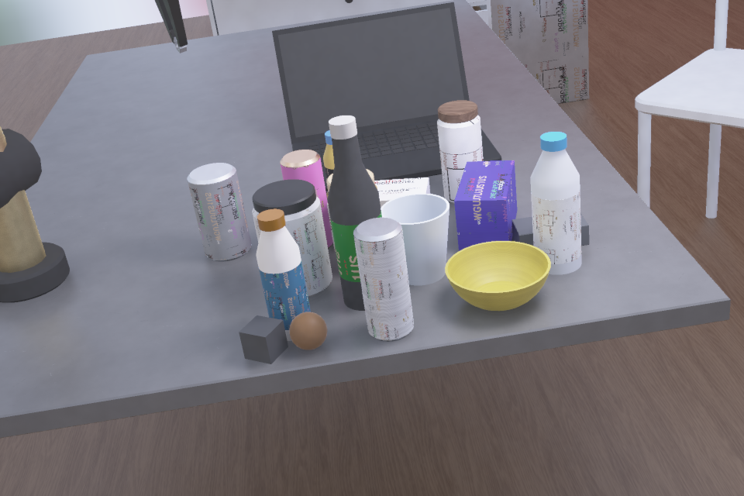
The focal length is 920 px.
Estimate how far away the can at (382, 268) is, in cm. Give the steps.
True size ≈ 14.0 cm
Edges: (375, 218), (394, 340)
Size in the image = √((394 − 375)² + (340 − 218)²) = 123 px
Distance = focal length × true size / size in the image = 920 × 14.0 / 123 = 104.7 cm
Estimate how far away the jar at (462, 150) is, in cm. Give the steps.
True size ≈ 5.8 cm
Edges: (440, 153), (482, 149)
Size in the image = √((482 − 440)² + (153 − 149)²) = 42 px
Distance = focal length × true size / size in the image = 920 × 5.8 / 42 = 127.0 cm
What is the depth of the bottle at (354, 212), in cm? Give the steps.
True size ≈ 5.8 cm
Edges: (330, 216), (380, 208)
Size in the image = √((380 − 330)² + (216 − 208)²) = 51 px
Distance = focal length × true size / size in the image = 920 × 5.8 / 51 = 104.6 cm
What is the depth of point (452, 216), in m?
1.300
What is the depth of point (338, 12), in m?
2.926
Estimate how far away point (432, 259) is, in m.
1.123
